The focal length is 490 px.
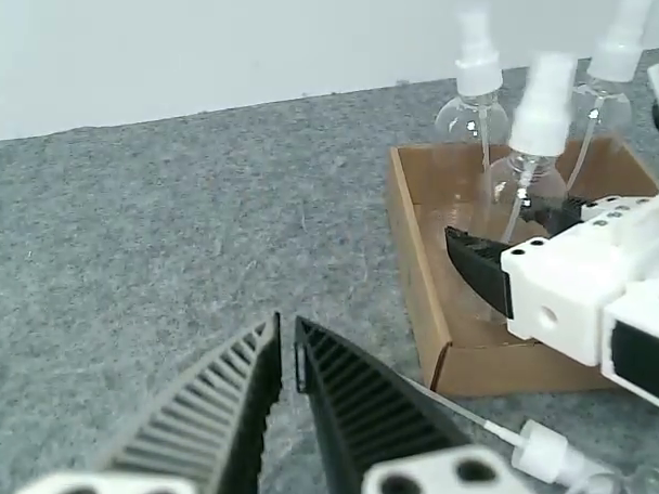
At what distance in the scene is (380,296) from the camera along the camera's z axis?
0.343 meters

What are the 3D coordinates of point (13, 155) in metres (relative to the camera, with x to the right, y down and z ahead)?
(-0.299, -0.087, 0.466)

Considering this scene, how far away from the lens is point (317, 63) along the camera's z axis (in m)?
0.551

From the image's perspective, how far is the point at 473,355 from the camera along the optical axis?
0.243 meters

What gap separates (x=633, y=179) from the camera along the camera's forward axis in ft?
1.098

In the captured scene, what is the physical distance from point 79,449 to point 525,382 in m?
0.248

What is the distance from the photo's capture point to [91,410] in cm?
29.0

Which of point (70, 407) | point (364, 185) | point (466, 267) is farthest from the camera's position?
point (364, 185)

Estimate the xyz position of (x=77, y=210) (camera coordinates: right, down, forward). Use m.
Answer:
(-0.210, -0.030, 0.412)

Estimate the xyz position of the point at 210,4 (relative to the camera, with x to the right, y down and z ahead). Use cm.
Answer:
(-11.8, -24.1, 49.0)

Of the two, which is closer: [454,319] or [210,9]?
[454,319]

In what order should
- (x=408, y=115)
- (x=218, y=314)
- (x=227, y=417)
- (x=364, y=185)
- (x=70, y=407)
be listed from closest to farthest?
(x=227, y=417)
(x=70, y=407)
(x=218, y=314)
(x=364, y=185)
(x=408, y=115)

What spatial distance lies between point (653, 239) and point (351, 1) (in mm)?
429

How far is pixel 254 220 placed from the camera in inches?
15.67

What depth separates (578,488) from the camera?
22.1 cm

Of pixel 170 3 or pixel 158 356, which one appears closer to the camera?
pixel 158 356

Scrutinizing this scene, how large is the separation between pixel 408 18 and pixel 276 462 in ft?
1.553

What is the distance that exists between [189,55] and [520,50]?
379 millimetres

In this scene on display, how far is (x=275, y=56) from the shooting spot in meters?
0.537

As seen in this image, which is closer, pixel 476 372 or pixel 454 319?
pixel 476 372

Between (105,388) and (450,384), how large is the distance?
8.05 inches

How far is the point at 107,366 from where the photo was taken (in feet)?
1.016

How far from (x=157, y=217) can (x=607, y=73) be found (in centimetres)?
33.7
